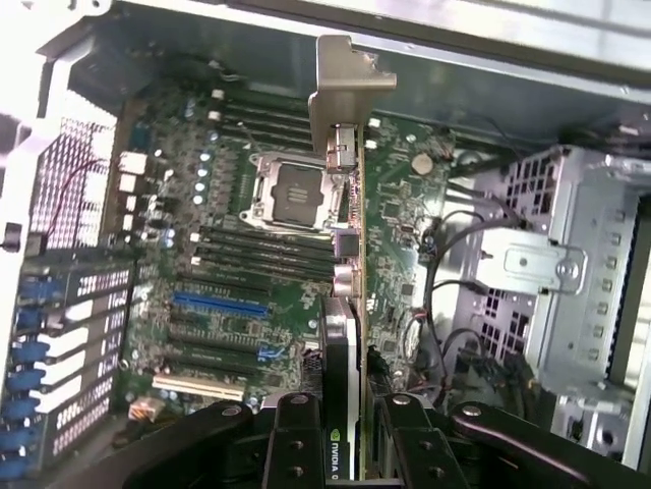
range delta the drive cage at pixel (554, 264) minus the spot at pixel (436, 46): 8cm
